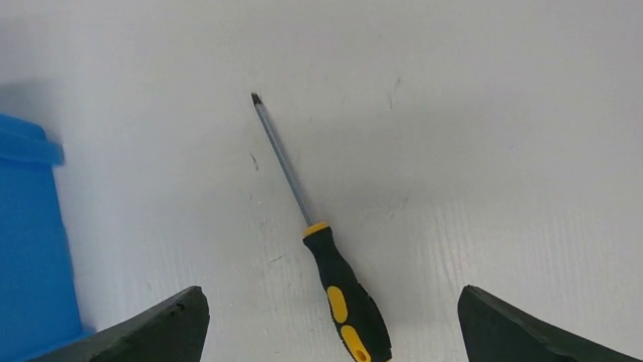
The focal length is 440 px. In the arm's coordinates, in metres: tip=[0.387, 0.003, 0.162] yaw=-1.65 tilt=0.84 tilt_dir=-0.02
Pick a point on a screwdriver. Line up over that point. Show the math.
Screwdriver: at (356, 316)
Where the gripper would land: (350, 263)
Gap right in the image ~ 0.004 m
Gap up in the image ~ -0.032 m
Image right, in the arm's axes = (cos(yaw), sin(yaw)) = (cos(-1.65), sin(-1.65)) = (-0.079, -0.997)
Image up, in the arm's axes = (-sin(yaw), cos(yaw)) = (0.997, -0.079)
Move = gap right * image right + gap up * image up = 0.004 * (-0.079, -0.997) + (-0.032) * (0.997, -0.079) = (-0.032, -0.001) m
Goal = tip + move = (0.387, 0.003) + (-0.032, -0.001) = (0.355, 0.002) m
Distance to move = sqrt((-0.032)**2 + (-0.001)**2) = 0.032 m
Already lined up (within 0.02 m)? 0.032 >= 0.02, so no
